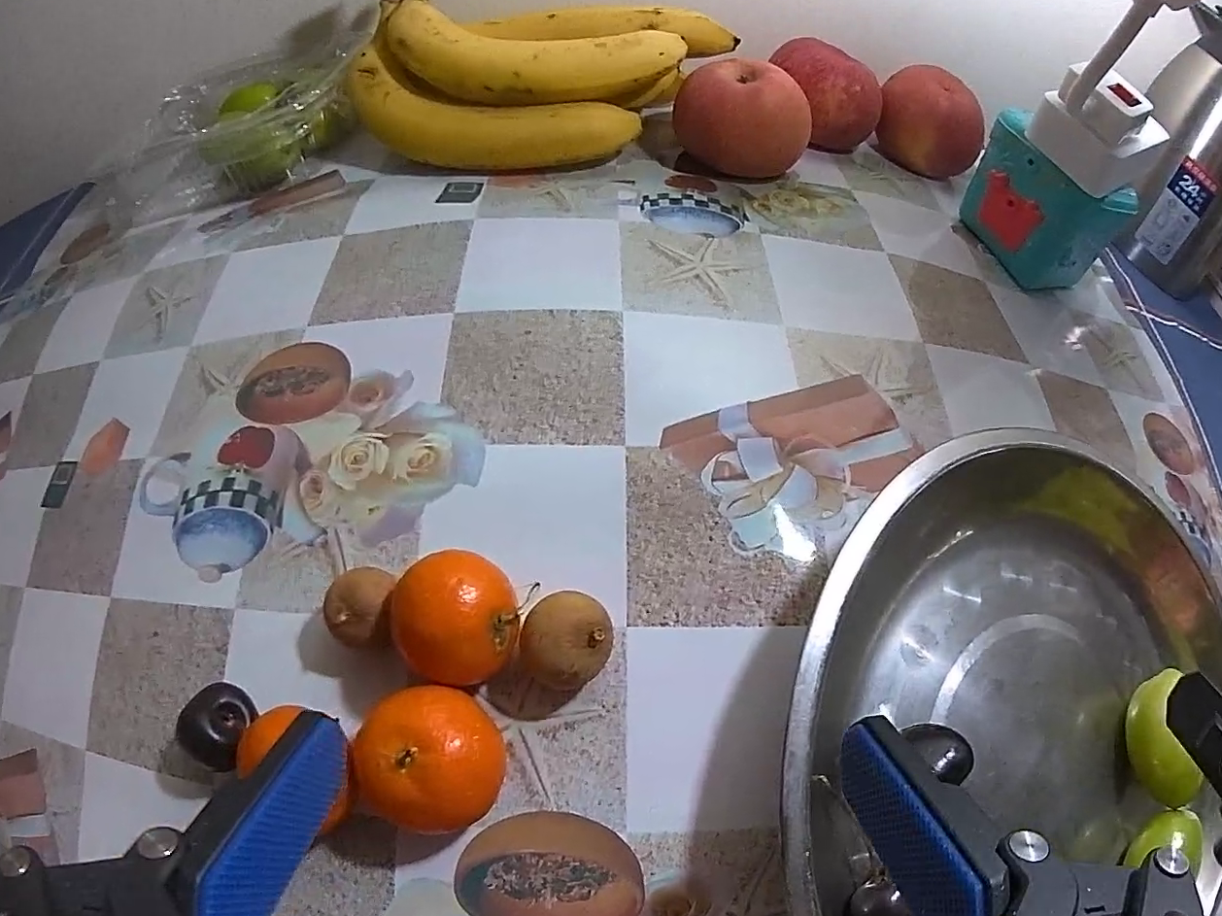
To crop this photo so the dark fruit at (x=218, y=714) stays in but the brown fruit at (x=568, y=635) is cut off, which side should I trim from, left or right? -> right
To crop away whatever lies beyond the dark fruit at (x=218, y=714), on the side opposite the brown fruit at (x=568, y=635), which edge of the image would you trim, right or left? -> left
